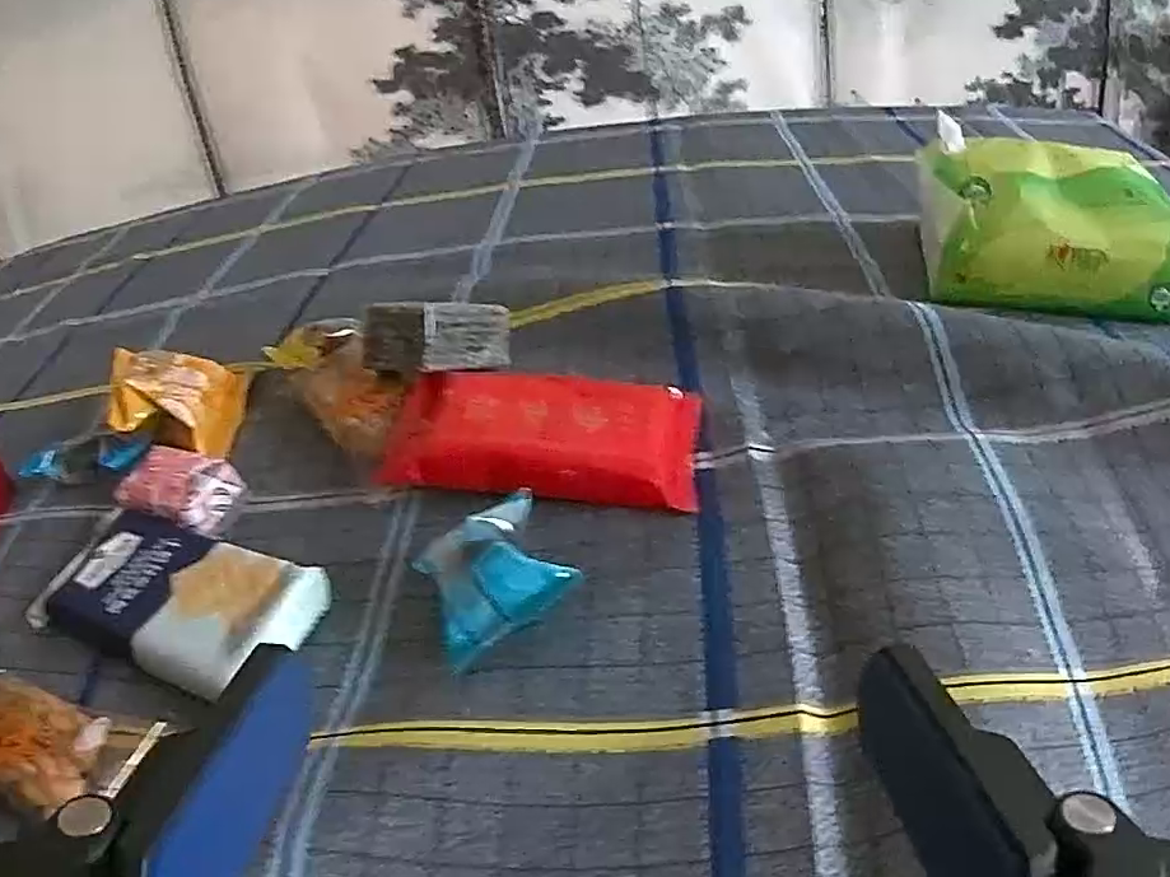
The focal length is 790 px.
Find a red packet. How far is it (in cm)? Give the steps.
Pixel: (548, 434)
Opposite edges: (396, 422), (693, 450)
Apparent size = √((693 - 396)² + (450 - 422)²) = 298 px
True size ≈ 11.0 cm
Depth = focal length · true size / apparent size = 790 · 11.0 / 298 = 29.2 cm
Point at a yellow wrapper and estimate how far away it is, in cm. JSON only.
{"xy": [187, 400], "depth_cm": 31.7}
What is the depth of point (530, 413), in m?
0.280
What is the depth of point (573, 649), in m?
0.217
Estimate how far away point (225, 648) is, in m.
0.213
